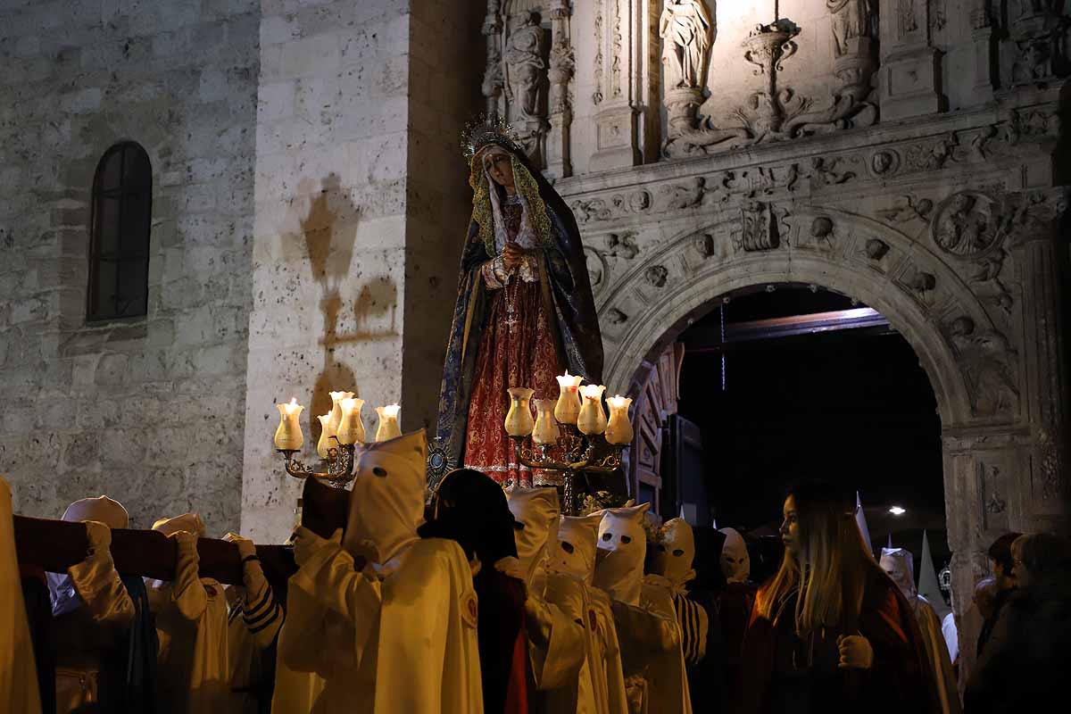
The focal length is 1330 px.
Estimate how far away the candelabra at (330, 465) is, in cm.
619.5
